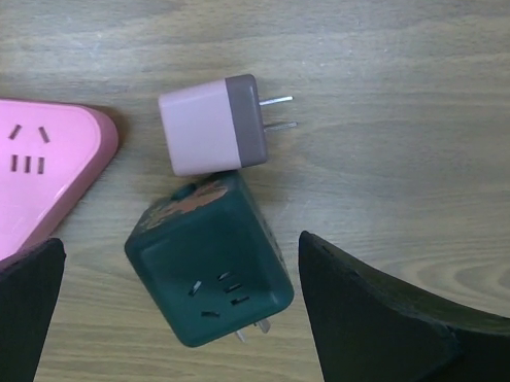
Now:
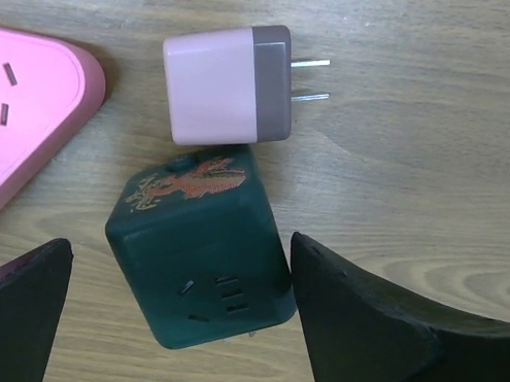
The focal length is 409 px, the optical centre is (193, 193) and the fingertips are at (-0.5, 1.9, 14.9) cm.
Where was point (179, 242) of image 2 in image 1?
[183, 248]
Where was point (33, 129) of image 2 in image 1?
[63, 174]
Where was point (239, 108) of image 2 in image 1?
[223, 142]
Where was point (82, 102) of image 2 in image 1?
[100, 150]
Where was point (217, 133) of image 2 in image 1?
[208, 163]
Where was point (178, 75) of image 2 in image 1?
[172, 122]
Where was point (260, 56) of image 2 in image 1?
[233, 99]
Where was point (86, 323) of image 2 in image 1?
[117, 347]
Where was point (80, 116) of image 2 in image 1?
[99, 162]
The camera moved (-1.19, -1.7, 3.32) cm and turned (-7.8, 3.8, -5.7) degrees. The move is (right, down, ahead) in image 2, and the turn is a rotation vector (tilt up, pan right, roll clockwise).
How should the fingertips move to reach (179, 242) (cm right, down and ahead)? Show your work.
Match in image 1: (183, 248)
Lens distortion: small
With the camera's turn undone = (183, 248) rotated by (7.8, -3.8, 5.7) degrees = (153, 190)
Shift in y = 190 - 242 = -52 px
Pixels from centre = 190 - 193 = -3 px
Depth = (focal length · move down - pixels from centre · move ahead) / shift = (409 · (-1.7) - (-3) · 3.32) / (-52) = (-695.3 - (-9.96)) / (-52) = -685.34 / (-52) = 13.2 cm
Right of the camera = (x - centre x) · depth / focal length = (179 - 193) · 13.2 / 409 = -0.5 cm
Down from the camera = (y - centre y) · depth / focal length = (242 - 193) · 13.2 / 409 = 1.6 cm
Offset = (right, down, depth) - fingertips = (-0.5, 1.6, 13.2) - (-0.5, 1.9, 14.9) = (0.0, -0.3, -1.7) cm
Between the fingers? maybe
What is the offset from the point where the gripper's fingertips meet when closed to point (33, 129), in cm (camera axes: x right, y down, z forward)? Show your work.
Match in image 1: (63, 174)
Lens distortion: small
With the camera's turn undone = (63, 174) rotated by (7.8, -3.8, 5.7) degrees = (35, 102)
Shift in y = 102 - 129 = -27 px
Pixels from centre = 102 - 193 = -91 px
Depth = (focal length · move down - pixels from centre · move ahead) / shift = (409 · (-1.7) - (-91) · 3.32) / (-27) = (-695.3 - (-302.12)) / (-27) = -393.18 / (-27) = 14.6 cm
Right of the camera = (x - centre x) · depth / focal length = (33 - 193) · 14.6 / 409 = -5.7 cm
Down from the camera = (y - centre y) · depth / focal length = (129 - 193) · 14.6 / 409 = -2.3 cm
Offset = (right, down, depth) - fingertips = (-5.7, -2.3, 14.6) - (-0.5, 1.9, 14.9) = (-5.2, -4.2, -0.3) cm
Between the fingers? no
